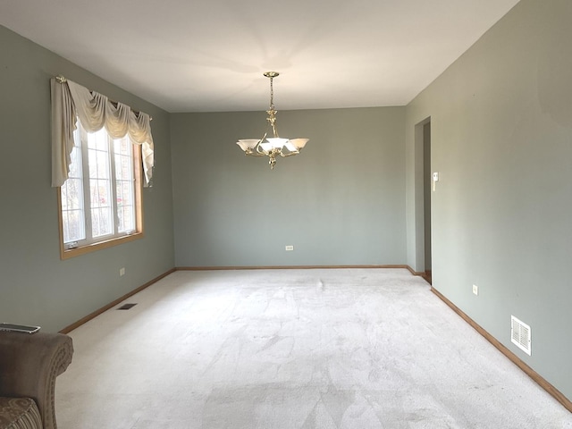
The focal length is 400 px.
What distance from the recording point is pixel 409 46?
11.7 feet

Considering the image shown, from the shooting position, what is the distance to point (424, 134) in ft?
19.1

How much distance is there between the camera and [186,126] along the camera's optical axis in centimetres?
652

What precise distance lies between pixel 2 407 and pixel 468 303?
3.65 meters

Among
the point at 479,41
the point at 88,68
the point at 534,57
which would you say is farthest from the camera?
the point at 88,68

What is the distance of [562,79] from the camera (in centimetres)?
231

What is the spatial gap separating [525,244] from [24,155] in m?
3.87

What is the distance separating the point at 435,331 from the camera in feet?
11.8

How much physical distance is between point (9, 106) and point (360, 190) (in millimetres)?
4763

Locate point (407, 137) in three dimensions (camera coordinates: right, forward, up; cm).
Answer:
(191, 622, 121)

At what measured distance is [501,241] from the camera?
10.3 ft

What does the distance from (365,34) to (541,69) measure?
1.33m

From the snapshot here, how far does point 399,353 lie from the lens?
3139mm

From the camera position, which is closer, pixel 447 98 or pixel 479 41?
pixel 479 41

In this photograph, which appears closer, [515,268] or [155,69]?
[515,268]

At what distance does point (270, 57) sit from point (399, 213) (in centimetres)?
360

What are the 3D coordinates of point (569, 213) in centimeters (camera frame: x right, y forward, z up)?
(162, 228, 1)

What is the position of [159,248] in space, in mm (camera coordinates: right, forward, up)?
(-1916, 6031, -521)

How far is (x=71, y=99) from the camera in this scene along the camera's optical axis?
12.1 feet

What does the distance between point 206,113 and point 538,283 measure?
5301 mm

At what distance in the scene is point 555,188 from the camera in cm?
241

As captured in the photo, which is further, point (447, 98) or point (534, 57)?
point (447, 98)

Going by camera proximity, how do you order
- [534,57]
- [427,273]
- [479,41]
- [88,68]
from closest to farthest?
1. [534,57]
2. [479,41]
3. [88,68]
4. [427,273]
